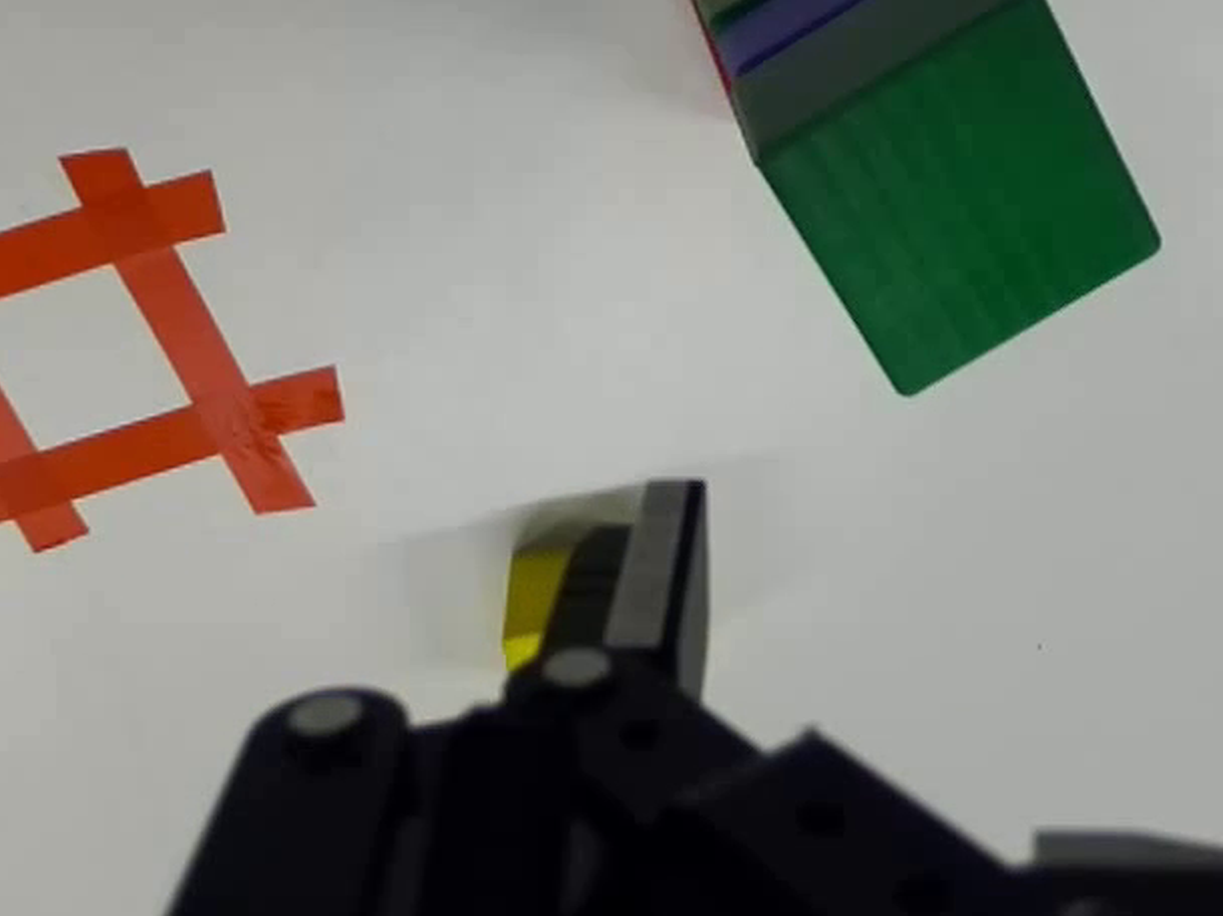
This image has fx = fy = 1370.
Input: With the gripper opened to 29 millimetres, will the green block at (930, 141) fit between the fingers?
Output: No.
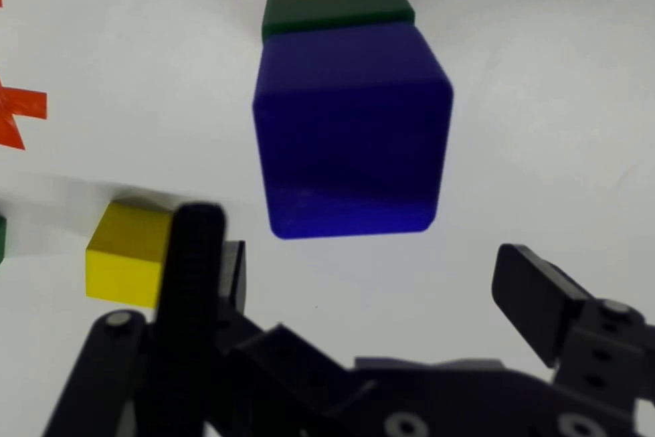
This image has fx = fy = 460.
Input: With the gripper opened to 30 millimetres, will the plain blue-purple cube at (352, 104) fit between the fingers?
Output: No.
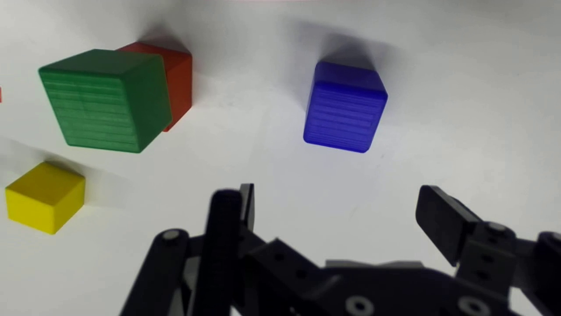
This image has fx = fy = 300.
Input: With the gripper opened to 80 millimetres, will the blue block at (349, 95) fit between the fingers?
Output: Yes.
